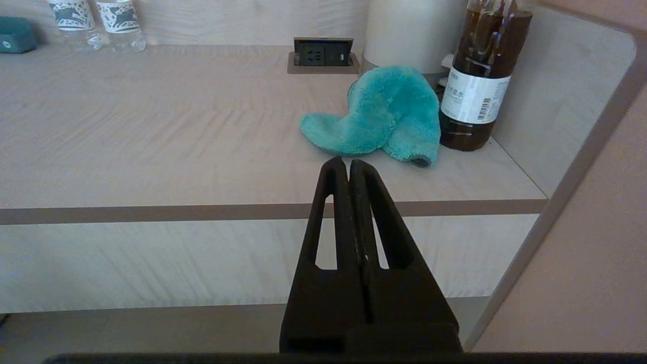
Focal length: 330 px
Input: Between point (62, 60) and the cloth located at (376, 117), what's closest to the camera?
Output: The cloth located at (376, 117).
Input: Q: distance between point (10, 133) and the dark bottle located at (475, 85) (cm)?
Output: 54.4 cm.
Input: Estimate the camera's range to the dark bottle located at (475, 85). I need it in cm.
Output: 33.3 cm.
